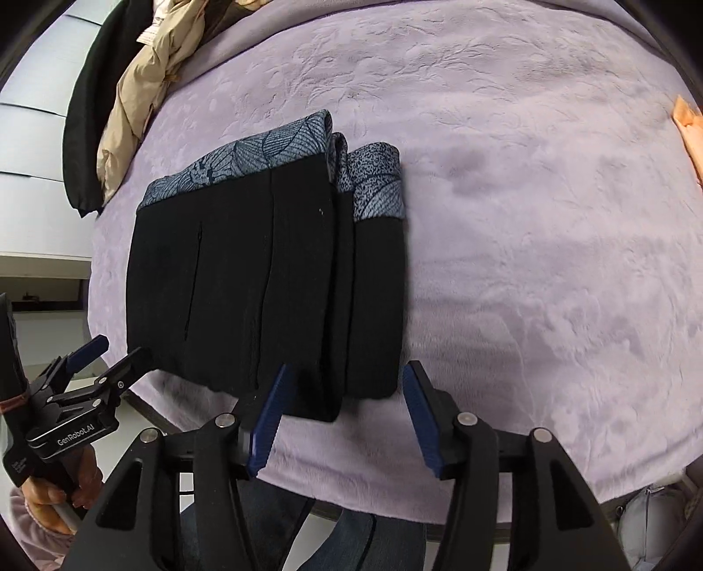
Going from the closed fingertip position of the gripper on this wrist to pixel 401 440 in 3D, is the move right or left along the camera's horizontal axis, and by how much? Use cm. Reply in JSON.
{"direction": "right", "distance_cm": 3.8}

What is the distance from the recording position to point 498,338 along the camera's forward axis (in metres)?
0.151

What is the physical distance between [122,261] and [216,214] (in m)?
0.375

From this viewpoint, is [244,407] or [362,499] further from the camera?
[362,499]

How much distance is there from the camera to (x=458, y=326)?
16.2 cm

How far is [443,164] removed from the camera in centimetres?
17.0

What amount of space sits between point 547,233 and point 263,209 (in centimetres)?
18.7

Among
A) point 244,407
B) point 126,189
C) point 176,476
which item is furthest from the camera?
point 126,189

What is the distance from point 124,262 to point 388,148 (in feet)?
1.612

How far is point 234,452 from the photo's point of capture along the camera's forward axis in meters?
0.067

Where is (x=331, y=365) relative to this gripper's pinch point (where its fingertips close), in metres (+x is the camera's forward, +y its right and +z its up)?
(0.019, -0.009, -0.001)

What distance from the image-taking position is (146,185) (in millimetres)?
338

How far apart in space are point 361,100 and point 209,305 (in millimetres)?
216

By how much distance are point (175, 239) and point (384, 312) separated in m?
0.188

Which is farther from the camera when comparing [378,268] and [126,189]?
[126,189]

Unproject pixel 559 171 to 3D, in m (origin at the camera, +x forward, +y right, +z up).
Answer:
(0.133, 0.152, 0.090)

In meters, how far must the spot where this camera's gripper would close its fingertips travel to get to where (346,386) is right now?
0.026

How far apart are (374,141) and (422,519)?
308 millimetres

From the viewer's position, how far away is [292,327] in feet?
0.495

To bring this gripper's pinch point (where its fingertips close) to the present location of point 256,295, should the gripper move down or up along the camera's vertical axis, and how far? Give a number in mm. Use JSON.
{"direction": "up", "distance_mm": 38}

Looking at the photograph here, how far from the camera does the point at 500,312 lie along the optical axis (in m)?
0.151

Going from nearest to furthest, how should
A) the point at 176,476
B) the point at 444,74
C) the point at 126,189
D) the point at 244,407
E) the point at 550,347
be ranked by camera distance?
1. the point at 176,476
2. the point at 244,407
3. the point at 550,347
4. the point at 444,74
5. the point at 126,189

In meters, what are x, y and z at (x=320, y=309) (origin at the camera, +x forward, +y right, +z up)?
(0.147, -0.014, -0.006)

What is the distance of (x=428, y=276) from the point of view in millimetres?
170

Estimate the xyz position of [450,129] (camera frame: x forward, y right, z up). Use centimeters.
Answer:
(16.9, 8.0, 12.9)

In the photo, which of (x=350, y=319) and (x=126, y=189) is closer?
(x=350, y=319)

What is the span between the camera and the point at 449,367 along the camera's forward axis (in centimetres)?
16.4
